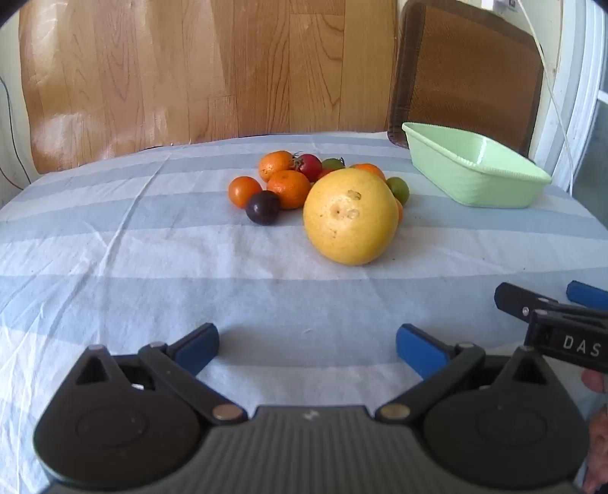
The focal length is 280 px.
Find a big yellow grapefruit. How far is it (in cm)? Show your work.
Position in the image: (350, 217)
Edges: (309, 191), (395, 234)
Size in pixels = √((395 − 309)² + (234 − 191)²) = 96 px
True size ≈ 6.4 cm
Depth = focal length × true size / size in pixels = 280 × 6.4 / 96 = 18.7 cm
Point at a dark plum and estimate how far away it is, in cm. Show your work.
Position in the image: (262, 207)
Edges: (255, 223), (271, 191)
Size in pixels = √((271 − 255)² + (223 − 191)²) = 36 px
True size ≈ 2.9 cm
Depth = focal length × true size / size in pixels = 280 × 2.9 / 36 = 22.6 cm
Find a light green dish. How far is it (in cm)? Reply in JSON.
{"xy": [471, 167], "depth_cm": 23.0}
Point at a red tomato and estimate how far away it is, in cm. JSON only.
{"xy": [309, 166], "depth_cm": 25.6}
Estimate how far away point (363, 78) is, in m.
0.411
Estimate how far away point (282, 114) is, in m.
0.447
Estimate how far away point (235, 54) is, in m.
0.361
